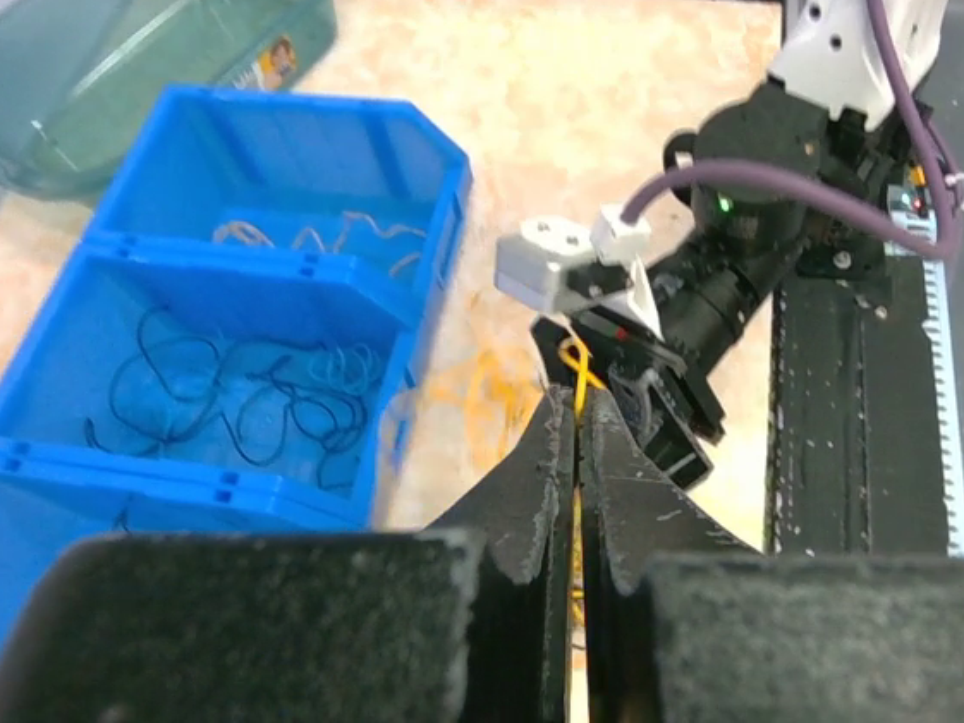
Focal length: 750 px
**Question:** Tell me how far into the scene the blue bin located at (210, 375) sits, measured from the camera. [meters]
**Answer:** About 0.58 m

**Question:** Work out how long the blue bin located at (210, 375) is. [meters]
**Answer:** About 0.25 m

